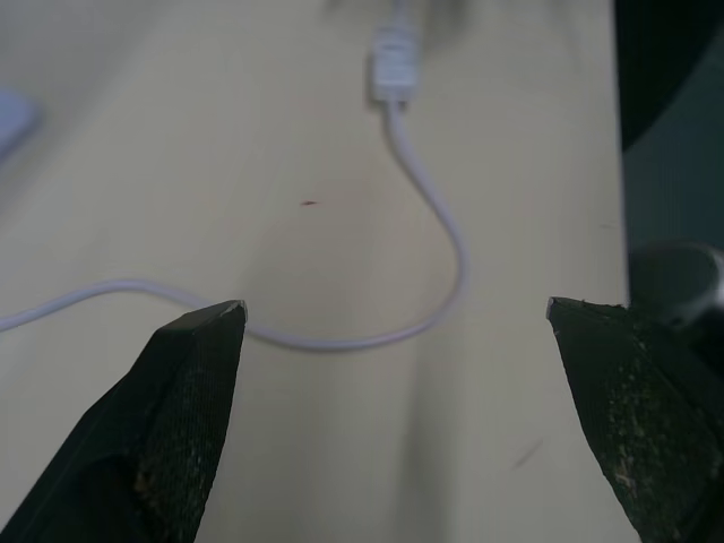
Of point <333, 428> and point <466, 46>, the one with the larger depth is point <466, 46>.
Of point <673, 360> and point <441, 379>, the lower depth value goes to point <673, 360>.
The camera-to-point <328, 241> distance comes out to 8.4 in.
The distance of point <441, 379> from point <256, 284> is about 3.6 in.
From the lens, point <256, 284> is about 7.9 in away.
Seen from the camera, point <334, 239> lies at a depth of 8.5 in.
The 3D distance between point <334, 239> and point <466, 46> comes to 6.7 in.
